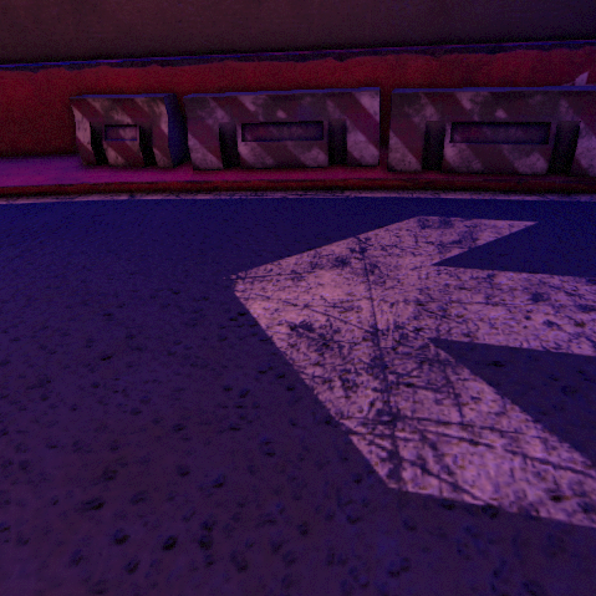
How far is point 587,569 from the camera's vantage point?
1364 millimetres

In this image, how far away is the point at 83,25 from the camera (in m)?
6.15

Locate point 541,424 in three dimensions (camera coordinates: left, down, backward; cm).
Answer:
(-118, 61, -186)

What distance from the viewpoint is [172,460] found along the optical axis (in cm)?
191

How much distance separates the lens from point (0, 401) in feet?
7.67

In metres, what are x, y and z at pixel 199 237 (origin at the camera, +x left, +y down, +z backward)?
(0.94, -0.61, -3.96)

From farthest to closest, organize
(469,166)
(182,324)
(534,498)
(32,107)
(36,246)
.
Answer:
(32,107)
(469,166)
(36,246)
(182,324)
(534,498)

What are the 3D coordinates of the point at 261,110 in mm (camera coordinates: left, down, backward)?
(435, -2386, -5011)

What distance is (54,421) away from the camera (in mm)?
2181

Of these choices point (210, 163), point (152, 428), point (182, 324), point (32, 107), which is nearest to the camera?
point (152, 428)

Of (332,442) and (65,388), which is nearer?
(332,442)

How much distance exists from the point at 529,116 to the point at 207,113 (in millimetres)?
3860

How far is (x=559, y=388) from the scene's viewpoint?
2.02 meters

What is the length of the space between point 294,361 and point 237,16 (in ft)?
18.9

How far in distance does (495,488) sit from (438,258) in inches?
79.2

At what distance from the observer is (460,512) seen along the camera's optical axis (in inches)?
62.0

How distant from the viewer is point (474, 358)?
88.9 inches

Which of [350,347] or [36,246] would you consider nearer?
[350,347]

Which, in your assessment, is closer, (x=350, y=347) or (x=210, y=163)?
(x=350, y=347)

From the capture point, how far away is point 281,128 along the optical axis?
16.6ft

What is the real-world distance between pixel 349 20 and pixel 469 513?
636 cm

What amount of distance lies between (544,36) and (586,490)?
6141 millimetres

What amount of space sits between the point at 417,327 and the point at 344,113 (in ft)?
11.3
